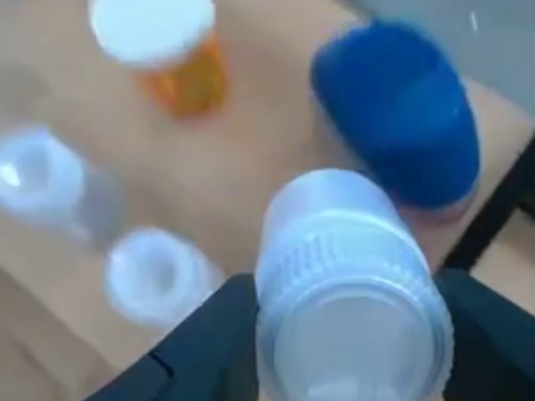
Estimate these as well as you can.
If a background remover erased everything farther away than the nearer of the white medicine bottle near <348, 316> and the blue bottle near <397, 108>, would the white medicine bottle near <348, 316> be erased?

No

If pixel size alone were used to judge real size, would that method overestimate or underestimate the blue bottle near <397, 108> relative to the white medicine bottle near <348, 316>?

Underestimate

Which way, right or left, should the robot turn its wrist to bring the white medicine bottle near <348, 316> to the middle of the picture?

Right

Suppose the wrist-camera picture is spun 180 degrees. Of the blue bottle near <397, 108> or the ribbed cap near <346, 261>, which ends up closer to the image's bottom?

The blue bottle

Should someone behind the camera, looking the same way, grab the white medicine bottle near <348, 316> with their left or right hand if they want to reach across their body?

Left

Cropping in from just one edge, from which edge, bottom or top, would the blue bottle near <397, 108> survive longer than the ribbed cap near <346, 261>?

Bottom

